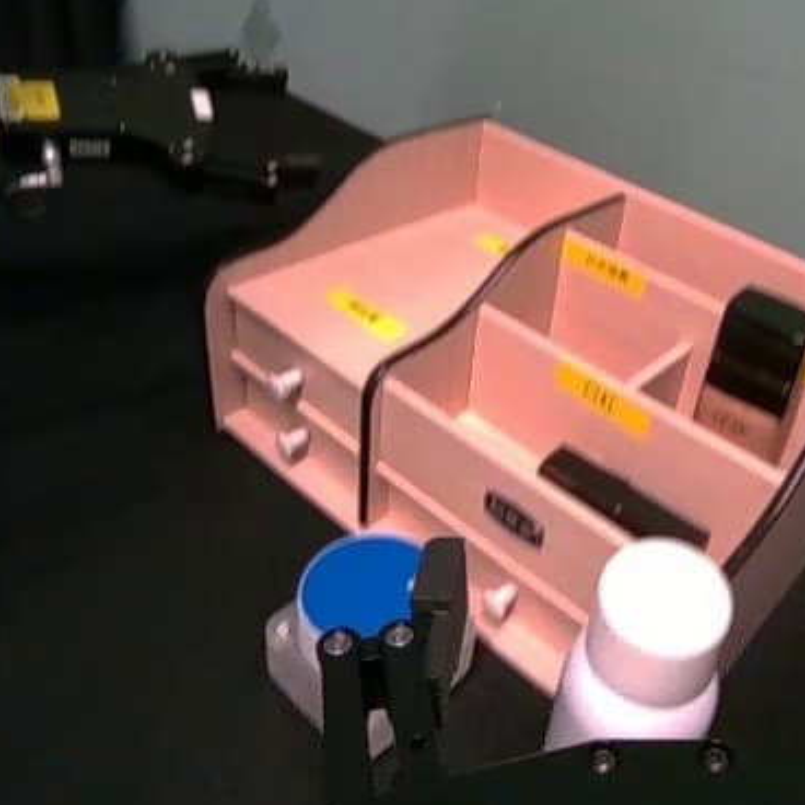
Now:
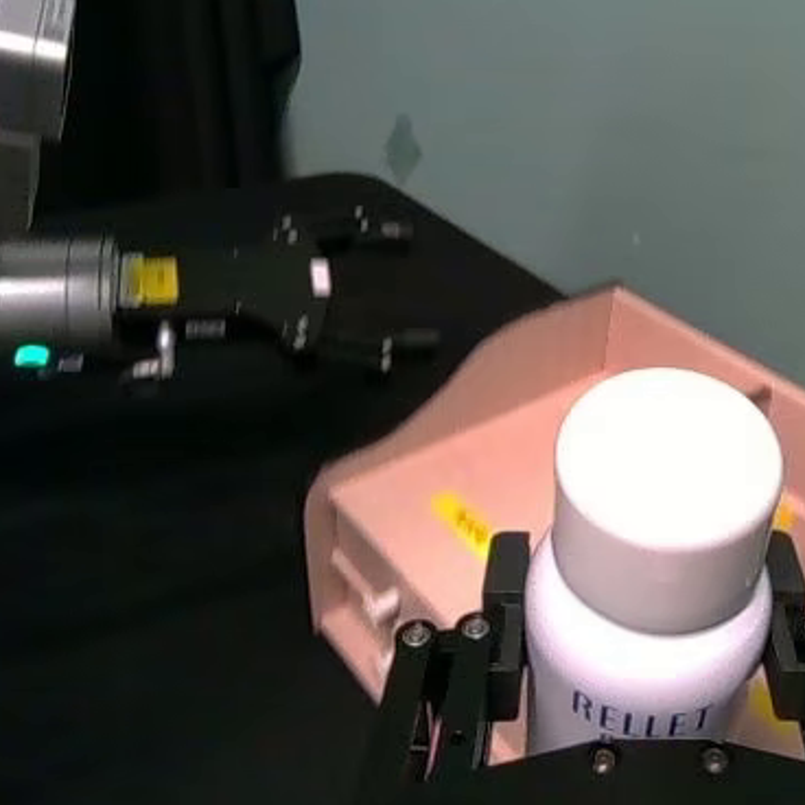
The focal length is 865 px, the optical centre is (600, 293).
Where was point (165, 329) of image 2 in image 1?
[48, 145]
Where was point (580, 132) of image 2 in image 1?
[441, 3]
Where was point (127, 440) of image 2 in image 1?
[2, 286]
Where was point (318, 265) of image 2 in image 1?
[198, 94]
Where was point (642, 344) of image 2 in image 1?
[508, 171]
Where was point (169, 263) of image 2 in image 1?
[46, 85]
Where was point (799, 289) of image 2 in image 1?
[648, 139]
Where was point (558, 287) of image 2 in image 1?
hidden
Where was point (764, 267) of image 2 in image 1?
[617, 122]
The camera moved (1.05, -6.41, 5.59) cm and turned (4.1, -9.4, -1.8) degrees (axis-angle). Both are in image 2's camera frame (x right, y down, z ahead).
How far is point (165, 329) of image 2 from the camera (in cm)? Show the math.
Same point in image 1: (48, 145)
Lens distortion: small
Corrected for the turn = (48, 145) rotated by (-4.1, 9.4, 1.8) degrees = (238, 204)
Parallax in y = 204 − 329 = -125 px
Pixels from centre = 204 − 293 = -89 px
Depth = (focal length × move down − pixels from centre × move ahead) ÷ parallax = (865 × (-6.41) − (-89) × 5.59) ÷ (-125) = (-5544.65 − (-497.51)) ÷ (-125) = -5047.14 ÷ (-125) = 40.4 cm
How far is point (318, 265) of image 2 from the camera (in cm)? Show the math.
Same point in image 1: (198, 94)
Lens distortion: small
Corrected for the turn = (198, 94) rotated by (-4.1, 9.4, 1.8) degrees = (369, 158)
Parallax in y = 158 − 265 = -107 px
Pixels from centre = 158 − 293 = -135 px
Depth = (focal length × move down − pixels from centre × move ahead) ÷ parallax = (865 × (-6.41) − (-135) × 5.59) ÷ (-107) = (-5544.65 − (-754.65)) ÷ (-107) = -4790 ÷ (-107) = 44.8 cm
